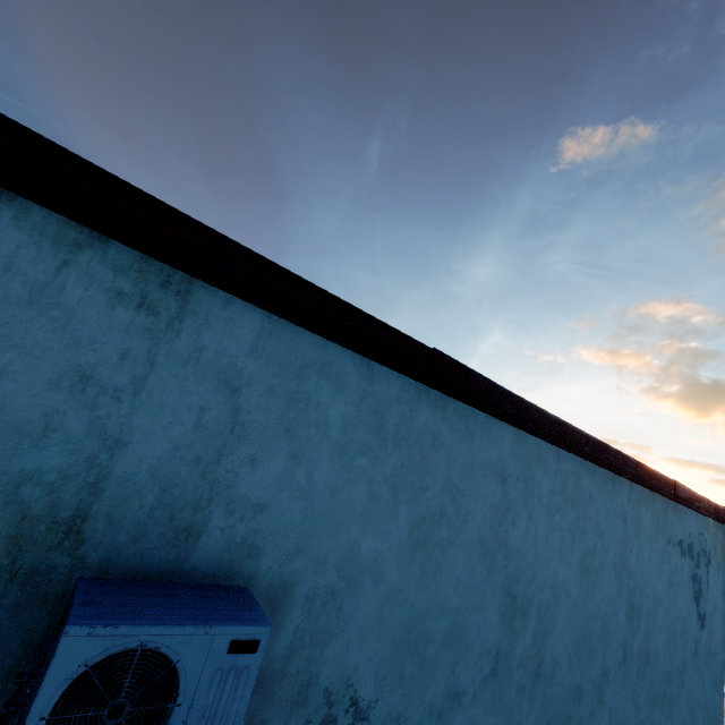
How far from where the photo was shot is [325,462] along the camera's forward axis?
2.29m

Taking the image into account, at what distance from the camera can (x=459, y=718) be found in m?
2.79

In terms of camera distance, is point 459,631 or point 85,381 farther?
point 459,631

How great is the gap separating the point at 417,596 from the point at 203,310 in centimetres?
243

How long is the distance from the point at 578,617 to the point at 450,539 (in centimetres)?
222

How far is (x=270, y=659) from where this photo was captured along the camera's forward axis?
2031mm

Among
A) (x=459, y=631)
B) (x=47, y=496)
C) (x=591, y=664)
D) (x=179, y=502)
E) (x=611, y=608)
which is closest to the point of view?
(x=47, y=496)

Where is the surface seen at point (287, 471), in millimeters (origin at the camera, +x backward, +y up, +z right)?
(-2146, -647, -446)

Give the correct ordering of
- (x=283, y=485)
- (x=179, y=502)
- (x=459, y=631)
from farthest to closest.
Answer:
(x=459, y=631) → (x=283, y=485) → (x=179, y=502)

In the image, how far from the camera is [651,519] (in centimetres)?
491

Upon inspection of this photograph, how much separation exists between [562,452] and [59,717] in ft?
13.3

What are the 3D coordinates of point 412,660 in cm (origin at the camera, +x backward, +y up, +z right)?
(-257, -212, 36)

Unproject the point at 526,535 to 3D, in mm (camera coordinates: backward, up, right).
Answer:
(-3373, -1607, 1523)

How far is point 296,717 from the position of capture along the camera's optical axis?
209 cm

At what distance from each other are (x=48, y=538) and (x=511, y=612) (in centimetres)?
344

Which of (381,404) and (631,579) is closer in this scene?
(381,404)

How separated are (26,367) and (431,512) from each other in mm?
2549

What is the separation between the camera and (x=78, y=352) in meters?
1.64

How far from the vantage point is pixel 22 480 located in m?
1.52

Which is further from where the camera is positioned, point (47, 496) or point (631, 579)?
point (631, 579)

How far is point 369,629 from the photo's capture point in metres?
2.40

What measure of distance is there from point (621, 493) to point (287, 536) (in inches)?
172

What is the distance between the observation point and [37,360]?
5.14 ft
